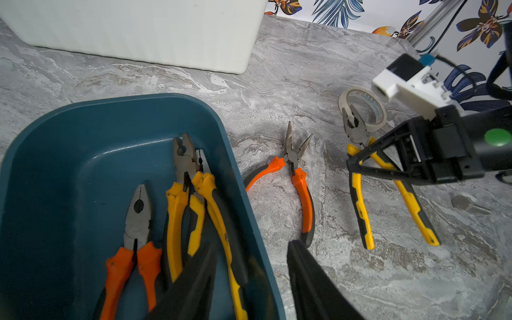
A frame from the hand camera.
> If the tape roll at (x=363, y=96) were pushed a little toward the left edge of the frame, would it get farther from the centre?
no
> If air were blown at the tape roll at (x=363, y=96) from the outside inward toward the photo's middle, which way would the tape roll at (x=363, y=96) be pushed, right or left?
left
